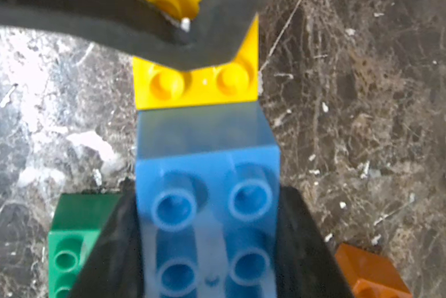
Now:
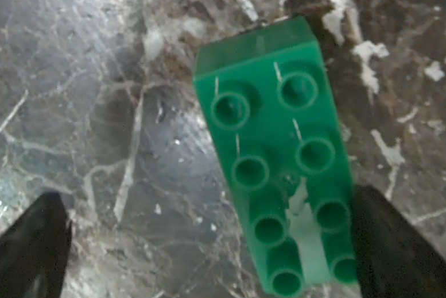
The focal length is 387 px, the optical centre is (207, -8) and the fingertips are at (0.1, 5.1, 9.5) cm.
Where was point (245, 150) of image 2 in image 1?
[65, 284]
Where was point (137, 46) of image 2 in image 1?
[13, 175]
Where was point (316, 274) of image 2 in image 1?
out of view
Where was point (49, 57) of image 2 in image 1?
out of view
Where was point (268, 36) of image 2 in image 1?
[103, 203]
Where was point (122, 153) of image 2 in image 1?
out of view
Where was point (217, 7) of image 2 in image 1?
[78, 170]
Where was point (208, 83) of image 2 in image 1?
[59, 237]
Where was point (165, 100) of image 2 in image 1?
[18, 213]
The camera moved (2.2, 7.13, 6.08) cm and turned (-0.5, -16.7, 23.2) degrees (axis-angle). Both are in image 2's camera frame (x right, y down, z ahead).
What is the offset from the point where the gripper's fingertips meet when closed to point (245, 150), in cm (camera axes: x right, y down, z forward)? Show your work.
Match in image 1: (65, 284)
Lens distortion: small, but non-square pixels can throw off triangulation
Depth by eye: about 9.5 cm
Right of the camera: about 0.9 cm
Down from the camera: about 3.6 cm
From the fingertips = (right, down, depth) - fingertips = (0.9, 3.6, 9.5) - (0.1, 5.1, 9.5) = (0.8, -1.5, 0.0) cm
Would the fingertips close on that exact spot? maybe
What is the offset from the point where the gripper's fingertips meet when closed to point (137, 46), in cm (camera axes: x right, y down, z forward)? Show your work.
Match in image 1: (13, 175)
Lens distortion: small, but non-square pixels can throw off triangulation
Depth by eye: about 11.3 cm
Right of the camera = (x - centre x) * depth / focal length = (137 - 207) * 11.3 / 387 = -2.0 cm
Down from the camera = (y - centre y) * depth / focal length = (46 - (-8)) * 11.3 / 387 = 1.6 cm
From the fingertips = (right, down, depth) - fingertips = (-2.0, 1.6, 11.3) - (0.1, 5.1, 9.5) = (-2.1, -3.5, 1.8) cm
Would the fingertips close on that exact spot? no
